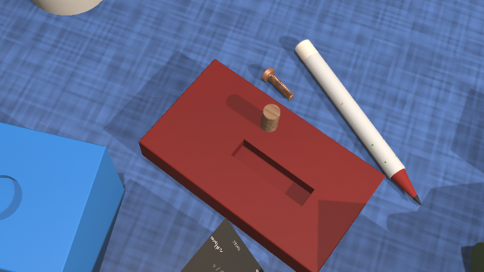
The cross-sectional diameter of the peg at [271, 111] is 1.0 cm.
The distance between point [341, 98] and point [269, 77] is 4.8 cm.
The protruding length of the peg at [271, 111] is 1.7 cm.
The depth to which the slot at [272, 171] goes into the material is 0.9 cm.
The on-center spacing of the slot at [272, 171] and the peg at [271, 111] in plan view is 3.0 cm.
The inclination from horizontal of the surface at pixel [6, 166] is 0°.
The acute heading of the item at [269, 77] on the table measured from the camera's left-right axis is 48°.
